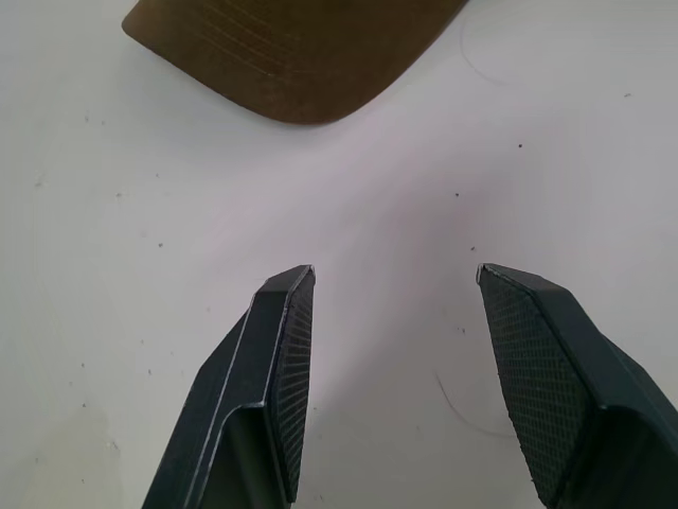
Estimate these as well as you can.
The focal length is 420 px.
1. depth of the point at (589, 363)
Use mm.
62 mm
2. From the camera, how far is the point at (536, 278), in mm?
84 mm
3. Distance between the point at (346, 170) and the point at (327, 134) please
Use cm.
2.1 cm
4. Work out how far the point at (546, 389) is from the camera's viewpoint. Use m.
0.068 m
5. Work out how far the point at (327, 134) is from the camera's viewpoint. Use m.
0.172 m
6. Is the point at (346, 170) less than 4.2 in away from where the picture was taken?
No
